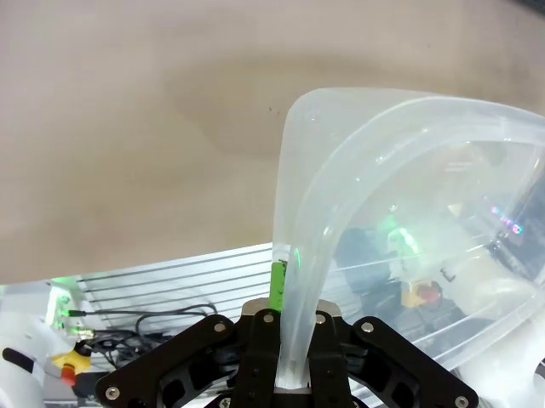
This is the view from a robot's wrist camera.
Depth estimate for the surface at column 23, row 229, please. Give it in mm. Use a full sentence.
From where the picture was taken, the surface at column 23, row 229 is about 260 millimeters away.
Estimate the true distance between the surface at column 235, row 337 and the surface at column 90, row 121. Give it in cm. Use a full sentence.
The distance from the surface at column 235, row 337 to the surface at column 90, row 121 is 22.8 centimeters.
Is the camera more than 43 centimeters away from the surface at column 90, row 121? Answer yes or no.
no
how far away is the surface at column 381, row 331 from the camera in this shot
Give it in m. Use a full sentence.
Seen from the camera, the surface at column 381, row 331 lies at a depth of 0.102 meters.
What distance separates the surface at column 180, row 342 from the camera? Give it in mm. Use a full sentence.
The depth of the surface at column 180, row 342 is 94 millimeters.
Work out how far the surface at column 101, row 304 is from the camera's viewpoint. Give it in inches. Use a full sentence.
From the lens, the surface at column 101, row 304 is about 20.7 inches away.
